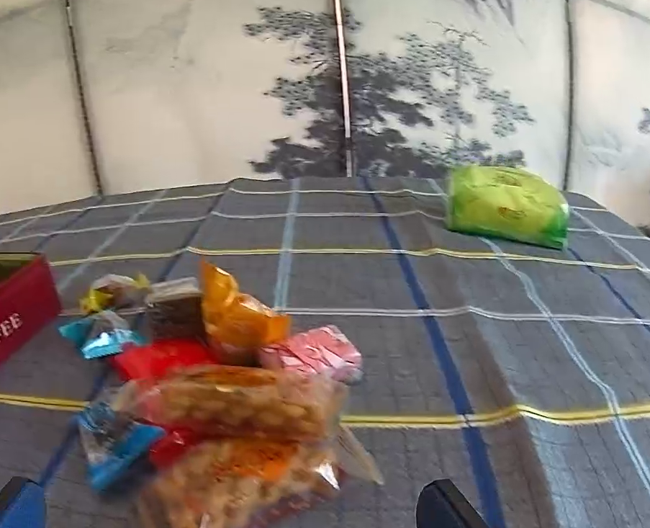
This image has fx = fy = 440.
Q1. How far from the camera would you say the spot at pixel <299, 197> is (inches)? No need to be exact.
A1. 23 inches

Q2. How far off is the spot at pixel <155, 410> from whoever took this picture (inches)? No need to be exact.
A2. 7 inches

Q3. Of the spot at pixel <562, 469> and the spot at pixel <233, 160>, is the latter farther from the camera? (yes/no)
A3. yes

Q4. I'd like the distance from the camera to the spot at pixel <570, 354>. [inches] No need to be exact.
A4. 11 inches

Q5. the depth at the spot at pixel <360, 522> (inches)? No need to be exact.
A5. 6 inches

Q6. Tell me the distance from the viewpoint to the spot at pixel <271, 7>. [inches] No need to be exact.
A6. 27 inches

